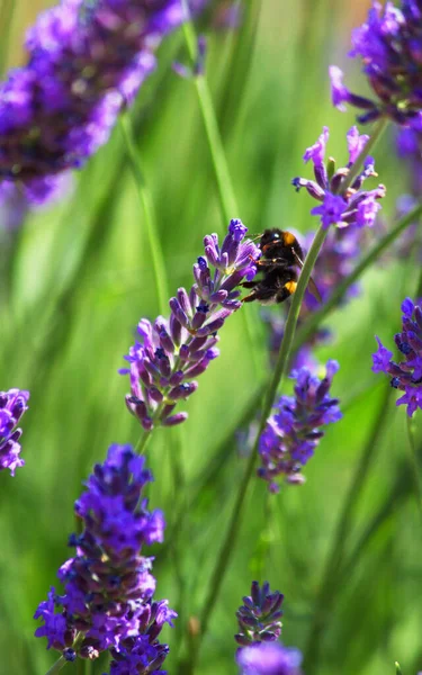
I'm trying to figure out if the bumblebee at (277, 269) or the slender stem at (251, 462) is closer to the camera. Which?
The slender stem
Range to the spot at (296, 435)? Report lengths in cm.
22.3 centimetres
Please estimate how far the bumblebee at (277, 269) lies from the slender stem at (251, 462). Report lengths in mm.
59 millimetres
